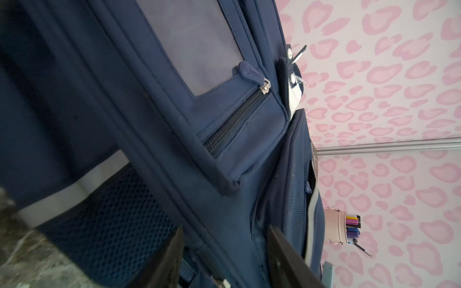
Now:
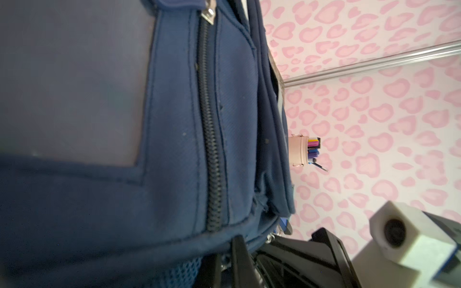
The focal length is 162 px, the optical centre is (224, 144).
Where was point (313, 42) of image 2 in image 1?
[345, 122]
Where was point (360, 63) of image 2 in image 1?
[398, 142]
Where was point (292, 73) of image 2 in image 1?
[325, 143]
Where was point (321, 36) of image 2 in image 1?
[354, 119]
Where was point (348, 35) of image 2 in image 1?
[381, 120]
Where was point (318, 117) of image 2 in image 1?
[356, 190]
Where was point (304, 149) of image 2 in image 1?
[342, 225]
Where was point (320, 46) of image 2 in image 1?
[353, 126]
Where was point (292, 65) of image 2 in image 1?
[325, 137]
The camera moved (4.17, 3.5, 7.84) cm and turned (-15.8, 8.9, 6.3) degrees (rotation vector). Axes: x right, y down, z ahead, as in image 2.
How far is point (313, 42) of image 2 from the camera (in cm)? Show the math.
Same point in image 1: (345, 122)
Lens distortion: small, but non-square pixels can throw off triangulation
Depth by eye: about 58.7 cm
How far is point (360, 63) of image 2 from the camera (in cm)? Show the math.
Same point in image 1: (398, 142)
Lens distortion: small, but non-square pixels can throw off triangulation
Depth by eye: about 66.3 cm
